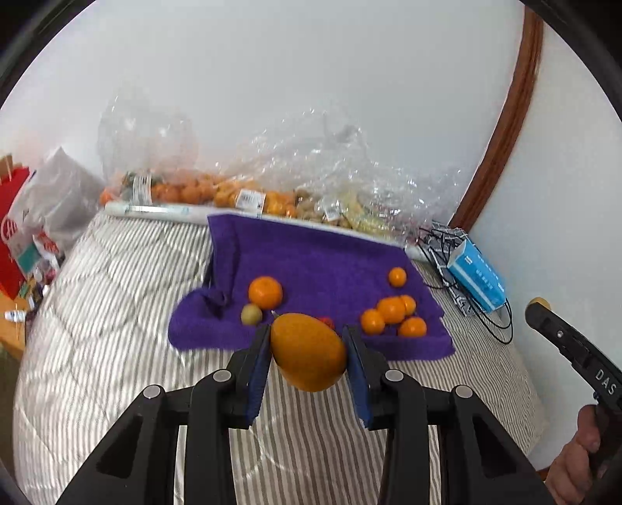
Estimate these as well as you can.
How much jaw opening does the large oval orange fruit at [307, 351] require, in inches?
1.2 in

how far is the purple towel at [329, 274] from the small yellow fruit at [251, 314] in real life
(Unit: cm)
15.8 cm

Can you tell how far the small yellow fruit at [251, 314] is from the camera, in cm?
25.6 cm

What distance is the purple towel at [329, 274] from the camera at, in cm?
37.3 cm

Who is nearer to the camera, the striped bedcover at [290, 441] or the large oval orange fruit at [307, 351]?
the large oval orange fruit

